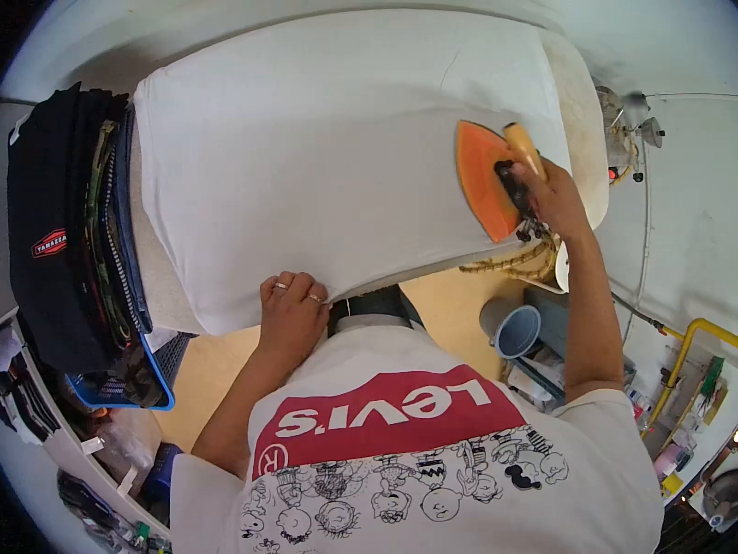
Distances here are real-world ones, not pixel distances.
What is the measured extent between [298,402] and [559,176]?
0.394m

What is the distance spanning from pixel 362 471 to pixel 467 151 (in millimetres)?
409

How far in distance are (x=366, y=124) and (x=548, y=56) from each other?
0.423 m

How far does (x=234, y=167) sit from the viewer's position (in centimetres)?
33.6

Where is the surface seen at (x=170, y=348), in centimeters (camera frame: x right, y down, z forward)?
(-57.1, 20.3, 64.3)

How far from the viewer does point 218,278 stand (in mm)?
372

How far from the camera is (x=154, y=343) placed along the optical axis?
0.537 metres

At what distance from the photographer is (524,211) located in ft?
1.285

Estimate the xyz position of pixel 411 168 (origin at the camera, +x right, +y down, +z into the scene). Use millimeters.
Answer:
(59, -154, 379)

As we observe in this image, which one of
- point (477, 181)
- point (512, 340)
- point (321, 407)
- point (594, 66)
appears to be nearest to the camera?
point (321, 407)

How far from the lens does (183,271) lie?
14.22 inches

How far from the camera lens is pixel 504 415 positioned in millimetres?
177

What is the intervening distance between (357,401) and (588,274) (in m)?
0.304

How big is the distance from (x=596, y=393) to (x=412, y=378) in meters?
0.214

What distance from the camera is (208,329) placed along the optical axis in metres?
0.392

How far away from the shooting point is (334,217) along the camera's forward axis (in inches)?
14.92

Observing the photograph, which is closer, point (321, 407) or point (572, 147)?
point (321, 407)

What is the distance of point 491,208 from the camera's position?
401 millimetres

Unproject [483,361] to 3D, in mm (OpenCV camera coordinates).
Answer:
(661, 497, 1501)

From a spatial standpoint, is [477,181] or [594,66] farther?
[594,66]

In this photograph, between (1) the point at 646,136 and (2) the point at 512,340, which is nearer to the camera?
(1) the point at 646,136

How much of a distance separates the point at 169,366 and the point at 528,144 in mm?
923

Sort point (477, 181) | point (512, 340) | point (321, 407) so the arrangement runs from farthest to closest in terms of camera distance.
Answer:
point (512, 340) → point (477, 181) → point (321, 407)
